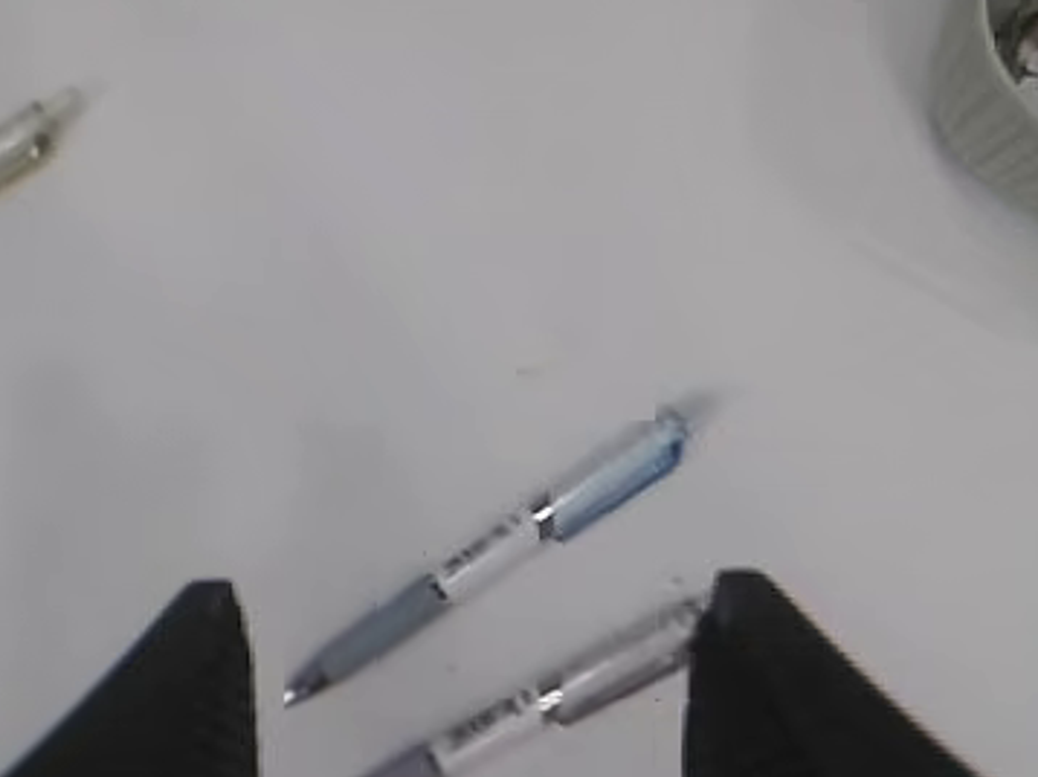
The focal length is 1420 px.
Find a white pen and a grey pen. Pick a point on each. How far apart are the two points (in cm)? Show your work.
White pen: at (21, 143), depth ≈ 43.2 cm
Grey pen: at (648, 447), depth ≈ 40.9 cm
Difference in the image plane ≈ 20.7 cm
Depth difference = 43.2 − 40.9 = 2.3 cm
Straight-line distance = √(difference in the image plane² + depth difference²) = √(20.7² + 2.3²) = 20.8 cm
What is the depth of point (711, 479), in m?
0.411
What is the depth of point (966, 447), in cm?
40.9
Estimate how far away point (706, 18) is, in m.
0.431
